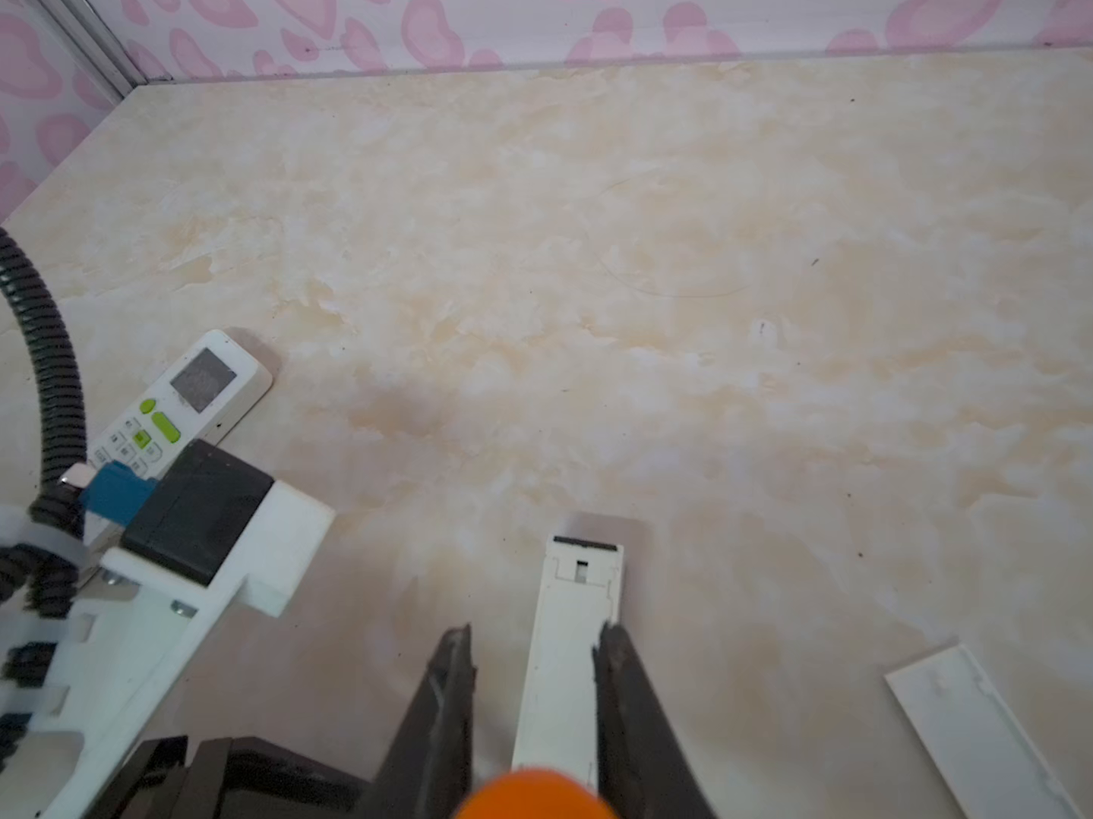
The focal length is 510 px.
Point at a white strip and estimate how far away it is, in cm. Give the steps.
Location: (996, 773)
Edges: (942, 776), (1019, 725)
Span in the image = sqrt((1019 - 942)^2 + (776 - 725)^2) = 92 px
Real span ≈ 2.9 cm
Depth = focal length * real span / span in the image = 510 * 2.9 / 92 = 16.1 cm
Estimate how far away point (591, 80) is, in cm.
38.4
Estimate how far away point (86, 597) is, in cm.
14.1
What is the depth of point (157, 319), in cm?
35.0
